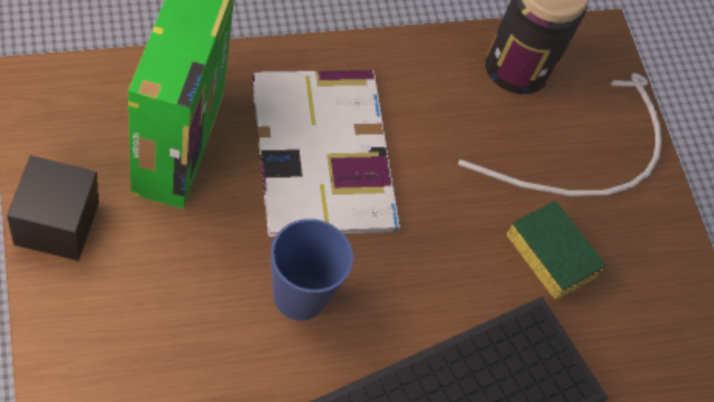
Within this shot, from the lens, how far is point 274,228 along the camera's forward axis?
123.7 centimetres

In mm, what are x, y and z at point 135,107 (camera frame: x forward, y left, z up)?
(1089, 218, 92)

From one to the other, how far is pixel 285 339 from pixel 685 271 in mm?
472

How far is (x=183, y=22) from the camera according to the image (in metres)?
1.117

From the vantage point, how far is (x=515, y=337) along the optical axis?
3.983 feet

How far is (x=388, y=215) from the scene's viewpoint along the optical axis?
4.165ft

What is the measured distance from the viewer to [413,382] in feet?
3.843

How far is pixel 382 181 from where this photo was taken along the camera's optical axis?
129.0 centimetres

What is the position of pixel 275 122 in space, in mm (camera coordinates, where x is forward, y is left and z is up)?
(1306, 95, 91)

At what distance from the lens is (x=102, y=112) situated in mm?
1287

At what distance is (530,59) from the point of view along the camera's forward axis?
1332mm

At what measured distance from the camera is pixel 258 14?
2.192 metres

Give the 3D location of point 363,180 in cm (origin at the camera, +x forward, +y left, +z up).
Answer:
(128.7, -0.8, 2.4)
